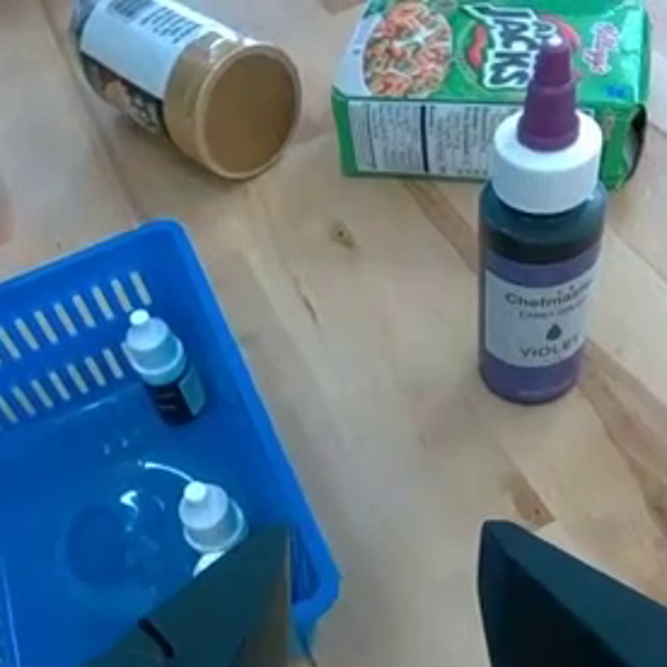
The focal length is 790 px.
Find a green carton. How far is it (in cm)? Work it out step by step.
Pixel: (489, 88)
Opposite edges: (332, 95), (648, 95)
Span in the image = 648 - 332 = 316 px
Real span: about 12.2 cm
Depth = focal length * real span / span in the image = 790 * 12.2 / 316 = 30.5 cm
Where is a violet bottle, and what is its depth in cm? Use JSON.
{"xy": [540, 267], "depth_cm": 21.7}
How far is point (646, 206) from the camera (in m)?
0.313
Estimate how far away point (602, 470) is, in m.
0.251
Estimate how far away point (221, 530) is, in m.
0.214
